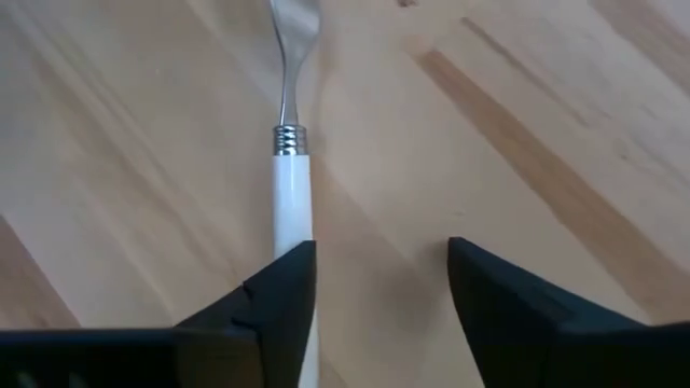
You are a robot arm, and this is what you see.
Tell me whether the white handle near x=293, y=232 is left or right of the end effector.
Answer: left
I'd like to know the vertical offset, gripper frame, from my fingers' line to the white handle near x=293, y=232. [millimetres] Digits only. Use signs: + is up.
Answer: 9
